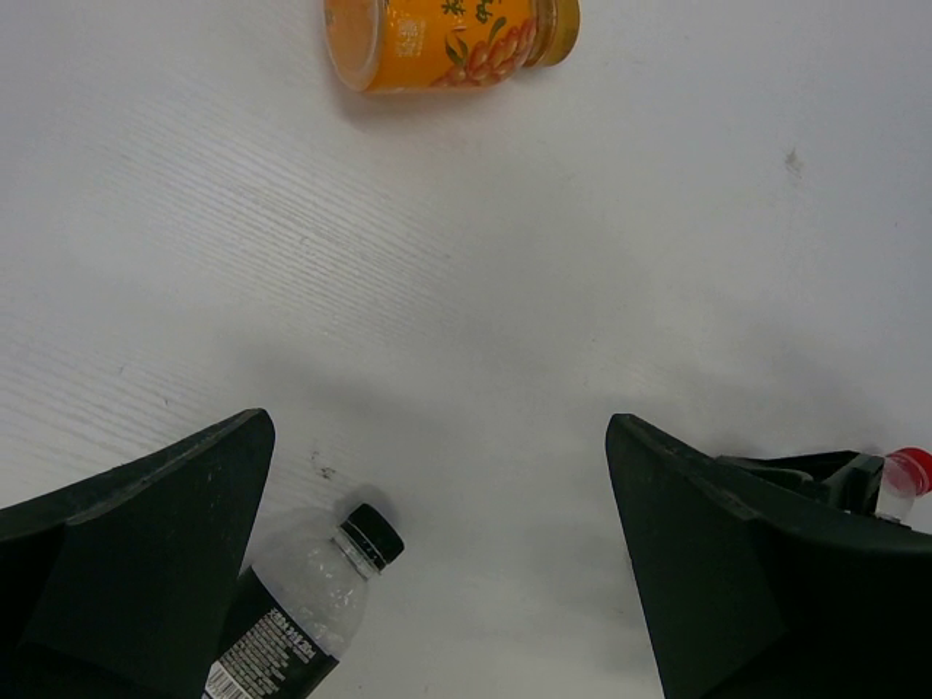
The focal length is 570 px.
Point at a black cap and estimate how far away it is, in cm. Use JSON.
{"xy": [367, 527], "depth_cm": 27.9}
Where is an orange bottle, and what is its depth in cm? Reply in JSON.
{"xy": [389, 44], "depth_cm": 22.3}
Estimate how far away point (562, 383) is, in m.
0.33
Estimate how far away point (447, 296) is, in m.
0.31
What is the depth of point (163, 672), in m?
0.10
